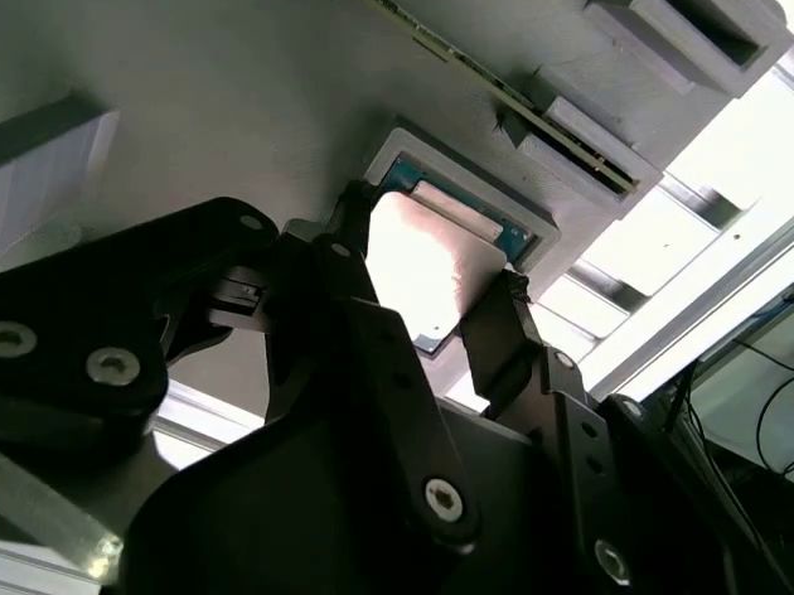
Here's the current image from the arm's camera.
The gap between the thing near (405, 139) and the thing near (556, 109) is 0.5 inches.
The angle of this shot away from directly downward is 38°.
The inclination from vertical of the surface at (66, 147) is 3°.
